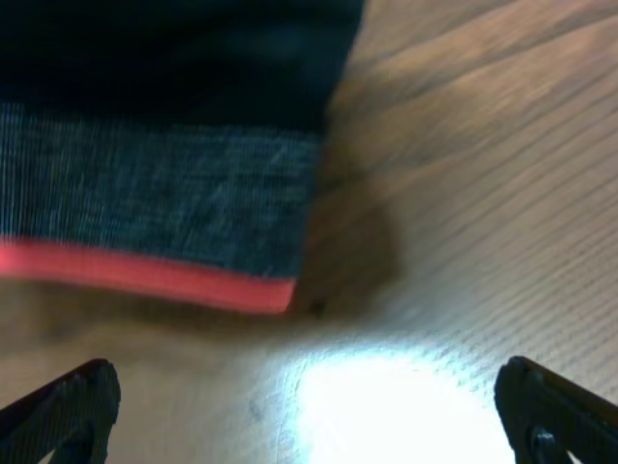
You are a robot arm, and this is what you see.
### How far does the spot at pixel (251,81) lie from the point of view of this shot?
122mm

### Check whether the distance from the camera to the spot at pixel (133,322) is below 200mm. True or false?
true

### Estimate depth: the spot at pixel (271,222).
114mm

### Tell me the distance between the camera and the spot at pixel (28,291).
123mm

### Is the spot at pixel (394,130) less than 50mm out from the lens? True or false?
false

